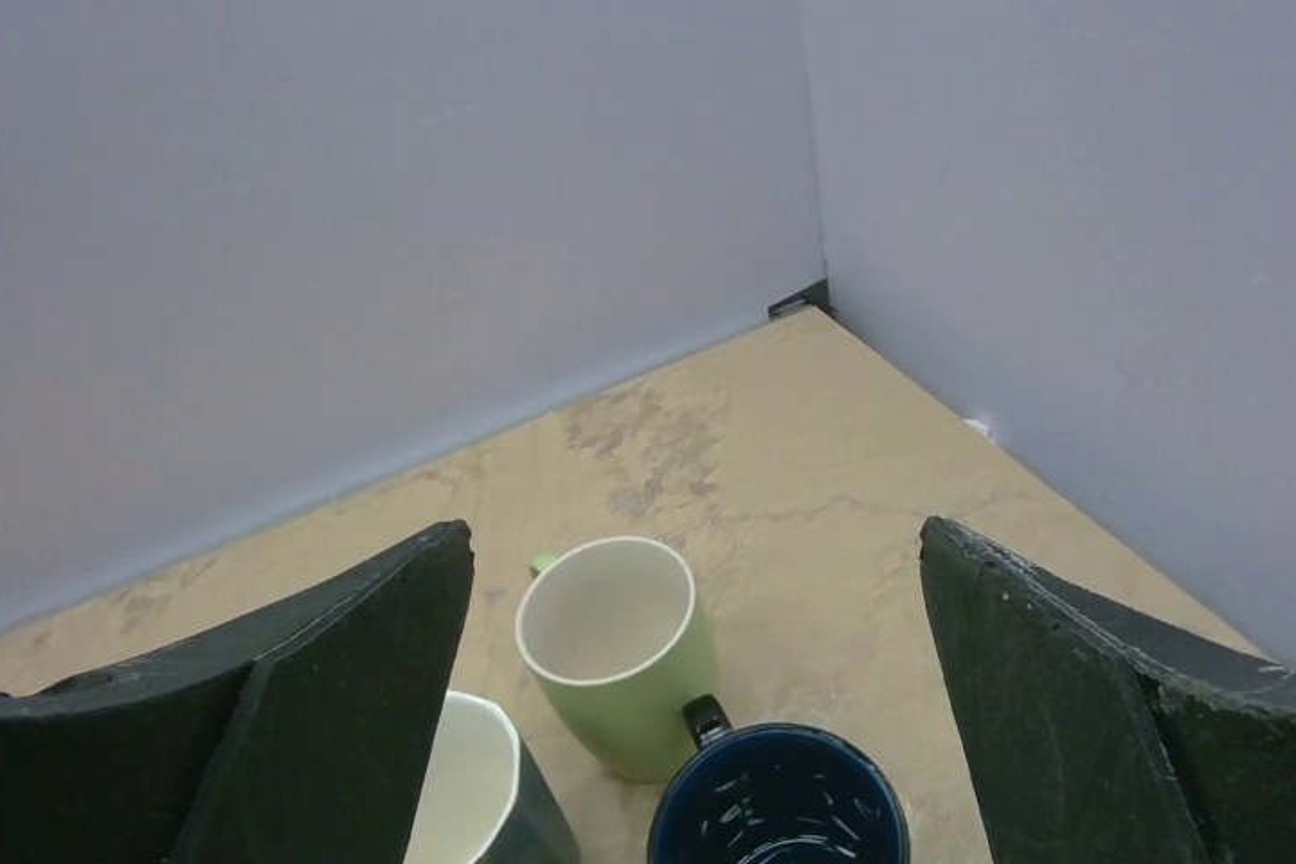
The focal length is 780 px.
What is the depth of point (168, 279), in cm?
52.7
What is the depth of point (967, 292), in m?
0.523
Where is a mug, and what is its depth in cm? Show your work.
Position in the image: (780, 796)
Edges: (674, 779), (884, 779)
Span in the image = 884 − 674 = 210 px
Actual span ≈ 7.7 cm
Distance = focal length × actual span ÷ span in the image = 780 × 7.7 ÷ 210 = 28.6 cm
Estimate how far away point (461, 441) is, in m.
0.664
